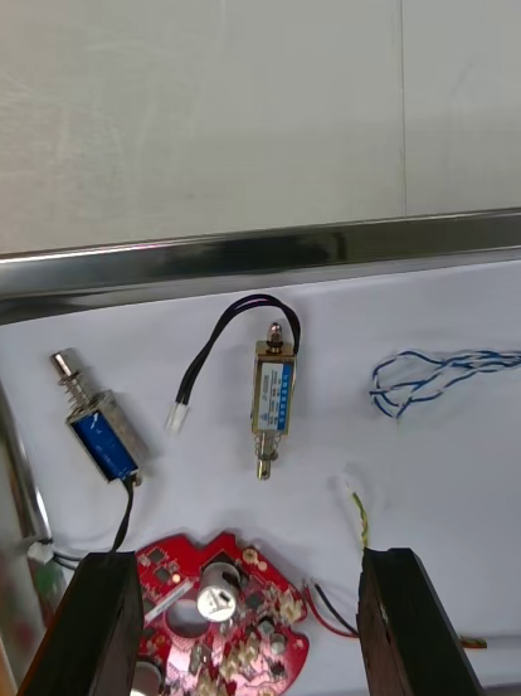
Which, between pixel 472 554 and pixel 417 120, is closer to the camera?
pixel 417 120

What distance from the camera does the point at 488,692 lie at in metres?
0.245

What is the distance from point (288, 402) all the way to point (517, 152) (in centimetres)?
11.8

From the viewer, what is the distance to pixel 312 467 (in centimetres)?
20.1

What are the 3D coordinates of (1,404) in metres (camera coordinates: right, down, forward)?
(-0.096, 0.021, 0.182)

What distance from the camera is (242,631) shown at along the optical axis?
0.697ft

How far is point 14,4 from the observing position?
0.145 metres

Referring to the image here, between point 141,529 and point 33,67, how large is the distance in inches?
6.84

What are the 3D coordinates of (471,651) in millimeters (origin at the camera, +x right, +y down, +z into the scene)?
(100, 143, 237)

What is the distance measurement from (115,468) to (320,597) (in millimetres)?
112

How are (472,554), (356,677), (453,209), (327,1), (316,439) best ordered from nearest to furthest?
(327,1) → (453,209) → (316,439) → (472,554) → (356,677)

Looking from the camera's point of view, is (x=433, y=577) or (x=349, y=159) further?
(x=433, y=577)

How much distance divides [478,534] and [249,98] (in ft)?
0.647

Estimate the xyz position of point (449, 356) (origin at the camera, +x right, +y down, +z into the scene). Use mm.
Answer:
(71, 3, 188)

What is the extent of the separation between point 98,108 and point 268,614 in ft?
0.672

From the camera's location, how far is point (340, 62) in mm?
156

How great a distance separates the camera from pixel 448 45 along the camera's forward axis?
156mm

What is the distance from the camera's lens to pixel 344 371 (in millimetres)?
188

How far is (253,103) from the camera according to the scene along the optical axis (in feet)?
0.519

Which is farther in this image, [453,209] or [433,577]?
[433,577]

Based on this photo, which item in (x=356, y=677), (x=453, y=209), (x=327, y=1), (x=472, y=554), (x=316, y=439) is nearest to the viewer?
(x=327, y=1)

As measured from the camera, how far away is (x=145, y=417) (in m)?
0.189

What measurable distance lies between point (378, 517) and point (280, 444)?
5.5 centimetres
